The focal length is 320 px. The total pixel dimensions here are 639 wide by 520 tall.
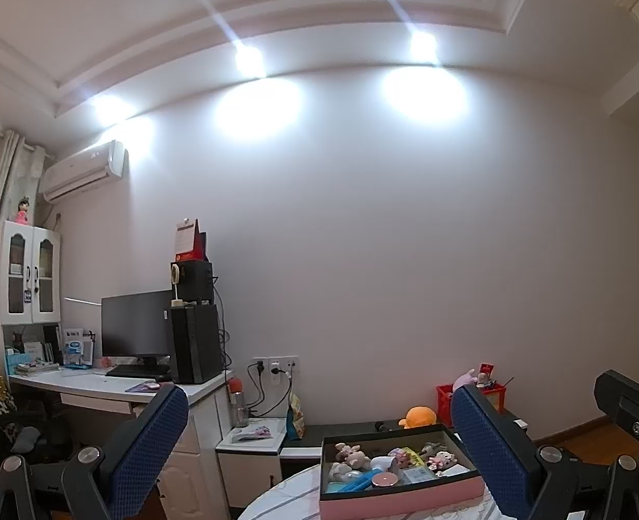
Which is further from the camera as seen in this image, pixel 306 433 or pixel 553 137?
pixel 553 137

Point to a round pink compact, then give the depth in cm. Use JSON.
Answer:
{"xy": [384, 479], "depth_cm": 41.0}

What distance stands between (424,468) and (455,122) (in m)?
1.877

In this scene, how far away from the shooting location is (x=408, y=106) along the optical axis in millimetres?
1755

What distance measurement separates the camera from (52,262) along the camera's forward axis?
177.7 cm

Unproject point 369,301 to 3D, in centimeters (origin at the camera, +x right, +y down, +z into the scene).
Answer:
(25.7, 20.7, 160.6)

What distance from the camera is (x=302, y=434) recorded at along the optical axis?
1.374m

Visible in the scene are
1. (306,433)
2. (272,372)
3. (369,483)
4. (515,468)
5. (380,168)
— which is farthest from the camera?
(380,168)

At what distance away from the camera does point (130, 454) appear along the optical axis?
0.063 metres

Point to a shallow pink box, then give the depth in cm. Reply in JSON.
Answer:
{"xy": [401, 502], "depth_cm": 37.4}

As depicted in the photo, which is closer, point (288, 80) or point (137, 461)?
point (137, 461)

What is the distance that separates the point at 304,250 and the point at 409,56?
145.6cm

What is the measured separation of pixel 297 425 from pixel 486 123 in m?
2.072

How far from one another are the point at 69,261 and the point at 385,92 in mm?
2481

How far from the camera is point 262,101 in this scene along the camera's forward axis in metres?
1.842

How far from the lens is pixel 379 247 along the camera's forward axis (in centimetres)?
164.4

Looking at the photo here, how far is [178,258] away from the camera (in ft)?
4.785

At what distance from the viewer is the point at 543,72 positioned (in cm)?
161.2

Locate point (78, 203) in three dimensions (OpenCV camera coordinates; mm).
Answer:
(-1822, -488, 1895)
